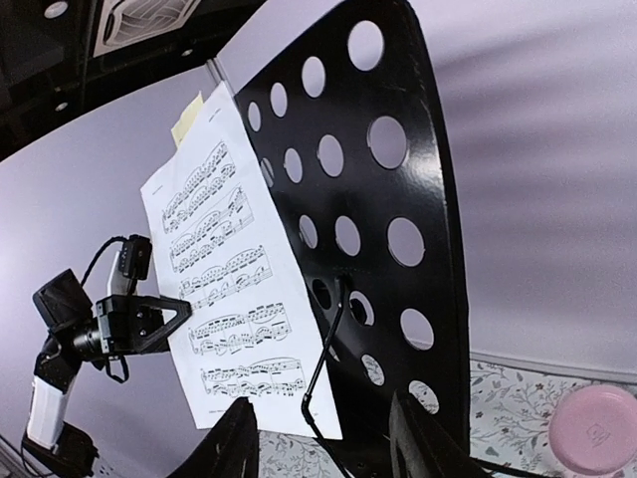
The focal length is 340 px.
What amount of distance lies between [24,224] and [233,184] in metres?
0.649

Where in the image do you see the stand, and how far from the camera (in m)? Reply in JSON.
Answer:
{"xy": [398, 178], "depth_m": 0.137}

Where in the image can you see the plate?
(597, 428)

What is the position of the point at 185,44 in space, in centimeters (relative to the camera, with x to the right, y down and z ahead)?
(-150.5, -215.4, 317.4)

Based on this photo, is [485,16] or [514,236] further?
[514,236]

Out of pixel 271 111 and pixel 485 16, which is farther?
pixel 485 16

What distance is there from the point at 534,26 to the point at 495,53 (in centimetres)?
8.0

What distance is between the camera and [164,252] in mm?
362

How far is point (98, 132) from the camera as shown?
0.658 m

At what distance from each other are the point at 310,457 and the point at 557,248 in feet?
2.289

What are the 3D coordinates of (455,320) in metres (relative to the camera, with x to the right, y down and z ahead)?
(0.056, 0.034, 0.129)

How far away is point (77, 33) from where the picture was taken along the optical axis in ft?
6.226

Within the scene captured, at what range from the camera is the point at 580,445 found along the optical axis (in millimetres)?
407

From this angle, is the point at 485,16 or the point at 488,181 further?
the point at 488,181

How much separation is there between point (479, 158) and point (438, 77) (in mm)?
156

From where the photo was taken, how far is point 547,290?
0.542 m

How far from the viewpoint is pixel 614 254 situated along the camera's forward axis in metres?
0.415

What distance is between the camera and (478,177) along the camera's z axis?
1.807 ft

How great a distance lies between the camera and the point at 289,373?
0.861 feet
